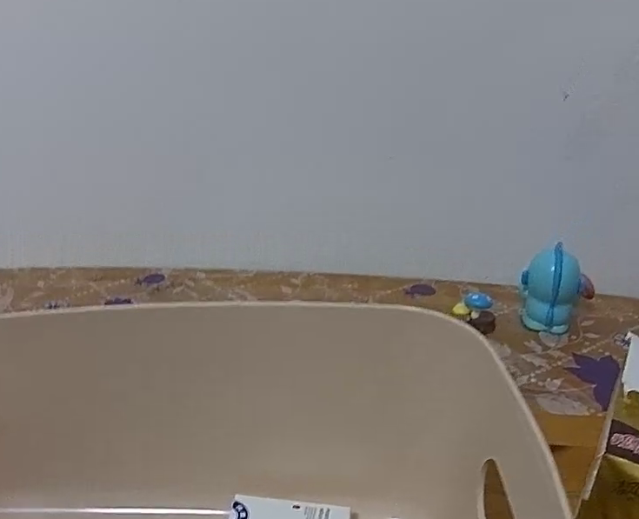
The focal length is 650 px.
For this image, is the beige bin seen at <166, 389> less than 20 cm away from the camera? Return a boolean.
False
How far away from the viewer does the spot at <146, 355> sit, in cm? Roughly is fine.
29 cm.
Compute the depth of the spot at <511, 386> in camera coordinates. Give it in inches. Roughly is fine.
9 in.
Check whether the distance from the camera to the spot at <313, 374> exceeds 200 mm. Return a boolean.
True
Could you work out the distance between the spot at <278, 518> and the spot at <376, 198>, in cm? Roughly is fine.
33 cm.
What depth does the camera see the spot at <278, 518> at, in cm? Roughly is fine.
29 cm.
